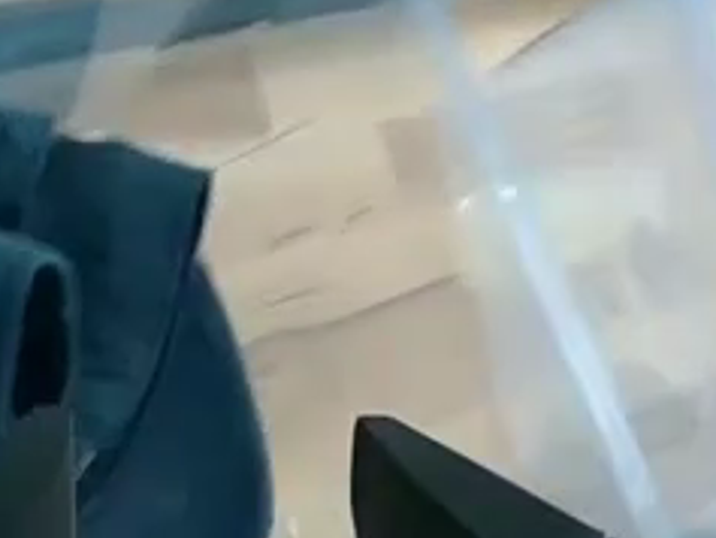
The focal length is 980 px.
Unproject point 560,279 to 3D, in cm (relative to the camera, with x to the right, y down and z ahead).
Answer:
(9.2, 0.5, 49.9)

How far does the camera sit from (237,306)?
39.8 cm

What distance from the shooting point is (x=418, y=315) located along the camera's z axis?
0.45 metres

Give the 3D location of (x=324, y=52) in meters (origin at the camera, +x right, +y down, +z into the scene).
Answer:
(-0.017, -0.098, 0.452)

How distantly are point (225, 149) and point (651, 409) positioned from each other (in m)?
0.25

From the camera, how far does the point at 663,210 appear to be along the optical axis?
21.58 inches

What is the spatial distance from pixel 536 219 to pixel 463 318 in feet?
0.23

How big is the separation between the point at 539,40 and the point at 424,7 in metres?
0.07

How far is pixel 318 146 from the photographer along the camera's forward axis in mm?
439

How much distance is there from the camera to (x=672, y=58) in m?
0.34

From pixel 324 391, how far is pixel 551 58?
0.22 m

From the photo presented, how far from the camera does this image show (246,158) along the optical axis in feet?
1.37

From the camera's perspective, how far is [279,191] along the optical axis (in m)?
0.42

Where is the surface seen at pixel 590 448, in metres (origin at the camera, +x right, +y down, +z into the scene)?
(0.103, 0.084, 0.485)

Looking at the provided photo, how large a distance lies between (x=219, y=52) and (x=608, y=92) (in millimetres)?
223

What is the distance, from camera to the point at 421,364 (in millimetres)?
443

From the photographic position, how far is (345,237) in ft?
1.43
